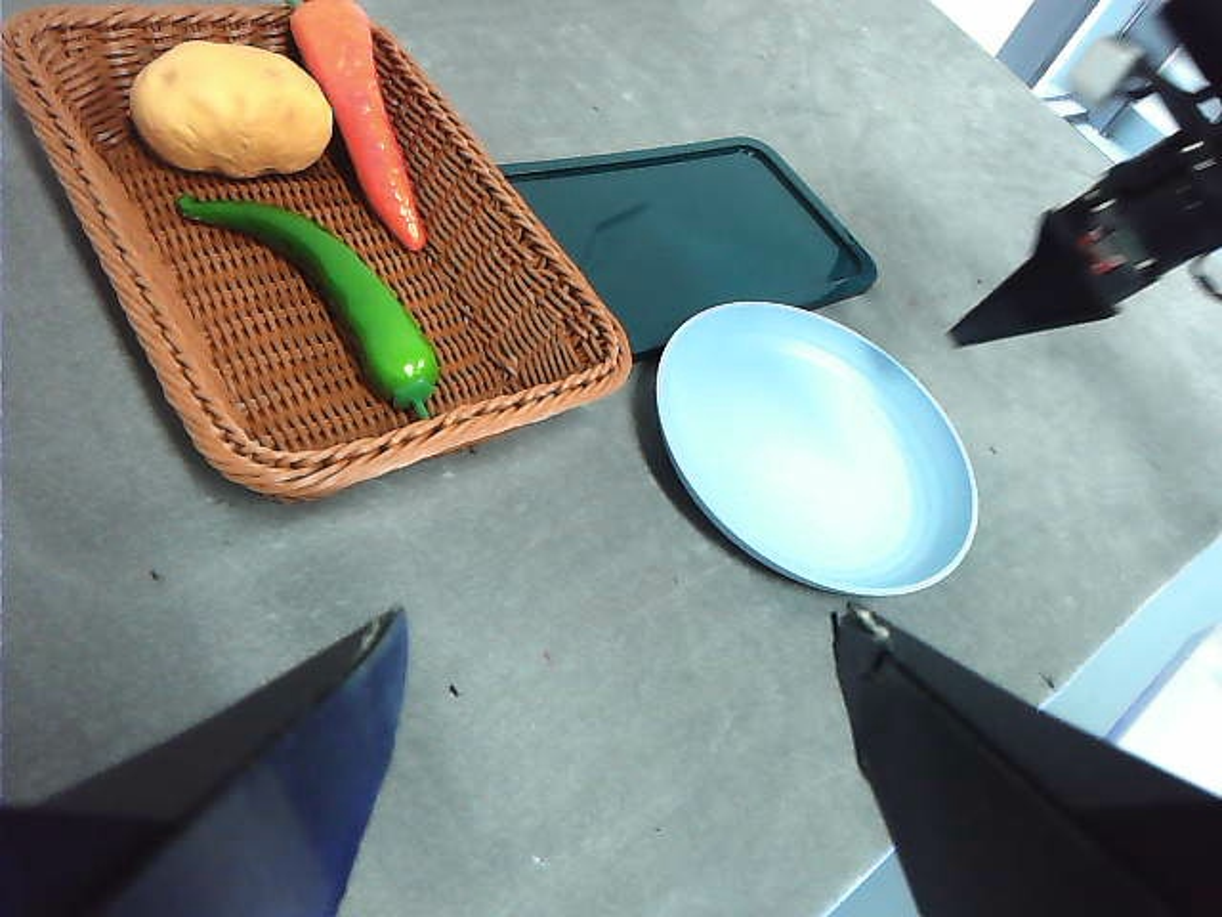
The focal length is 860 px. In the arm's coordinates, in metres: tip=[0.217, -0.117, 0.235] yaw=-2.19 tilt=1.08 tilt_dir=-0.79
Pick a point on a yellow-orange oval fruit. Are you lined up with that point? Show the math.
Yellow-orange oval fruit: pixel (230, 107)
Spot straight below the gripper: below the image
Gap right in the image ~ -0.150 m
Gap up in the image ~ 0.331 m
Image right, in the arm's axes = (cos(yaw), sin(yaw)) = (cos(-2.19), sin(-2.19)) = (-0.580, -0.814)
Image up, in the arm's axes = (-sin(yaw), cos(yaw)) = (0.814, -0.580)
Move = gap right * image right + gap up * image up = -0.150 * (-0.580, -0.814) + 0.331 * (0.814, -0.580) = (0.356, -0.070) m
New position = tip + move = (0.217, -0.117) + (0.356, -0.070) = (0.573, -0.187) m
Length of the move = sqrt(0.356**2 + (-0.070)**2) = 0.363 m
Lined up (within 0.02 m)? 0.363 >= 0.02, so no
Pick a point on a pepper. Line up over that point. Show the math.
Pepper: pixel (329, 289)
Spot straight below the gripper: below the image
Gap right in the image ~ -0.087 m
Gap up in the image ~ 0.257 m
Image right, in the arm's axes = (cos(yaw), sin(yaw)) = (cos(-2.19), sin(-2.19)) = (-0.580, -0.814)
Image up, in the arm's axes = (-sin(yaw), cos(yaw)) = (0.814, -0.580)
Move = gap right * image right + gap up * image up = -0.087 * (-0.580, -0.814) + 0.257 * (0.814, -0.580) = (0.260, -0.078) m
New position = tip + move = (0.217, -0.117) + (0.260, -0.078) = (0.477, -0.195) m
Length of the move = sqrt(0.260**2 + (-0.078)**2) = 0.271 m
Lined up before moving (within 0.02 m)? 0.271 >= 0.02, so no
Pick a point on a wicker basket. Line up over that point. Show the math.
Wicker basket: pixel (487, 411)
Spot straight below the gripper: below the image
Gap right in the image ~ -0.011 m
Gap up in the image ~ 0.180 m
Image right, in the arm's axes = (cos(yaw), sin(yaw)) = (cos(-2.19), sin(-2.19)) = (-0.580, -0.814)
Image up, in the arm's axes = (-sin(yaw), cos(yaw)) = (0.814, -0.580)
Move = gap right * image right + gap up * image up = -0.011 * (-0.580, -0.814) + 0.180 * (0.814, -0.580) = (0.153, -0.095) m
New position = tip + move = (0.217, -0.117) + (0.153, -0.095) = (0.370, -0.212) m
Length of the move = sqrt(0.153**2 + (-0.095)**2) = 0.180 m
Lined up before moving (within 0.02 m)? 0.180 >= 0.02, so no
